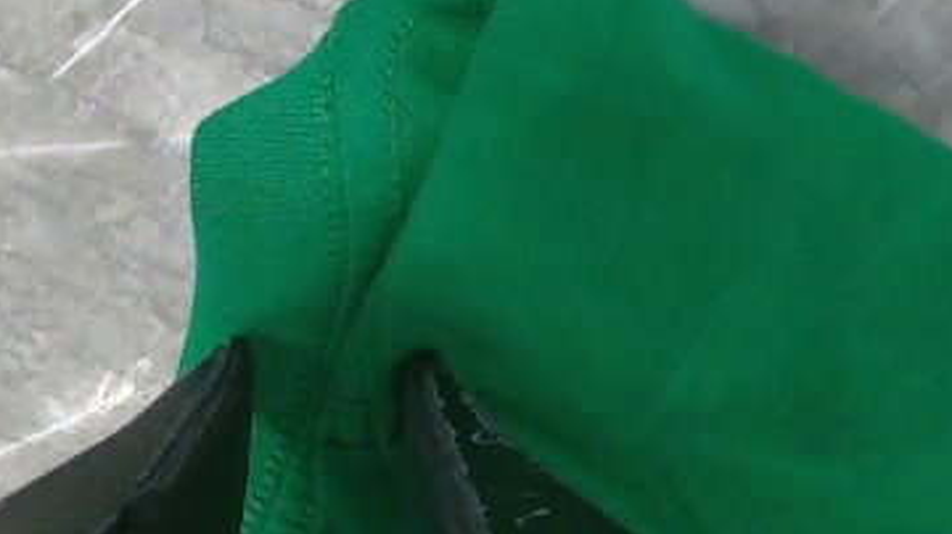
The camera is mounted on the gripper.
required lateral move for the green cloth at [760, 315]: Right
